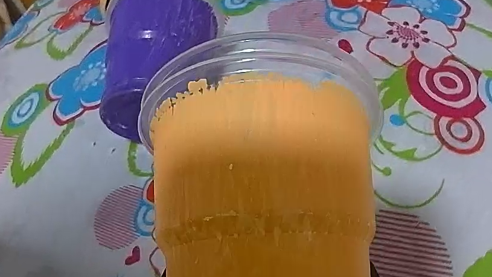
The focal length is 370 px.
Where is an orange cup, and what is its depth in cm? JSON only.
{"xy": [263, 221], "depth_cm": 8.0}
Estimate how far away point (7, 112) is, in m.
0.266
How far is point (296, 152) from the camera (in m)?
0.084
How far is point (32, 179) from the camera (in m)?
0.215
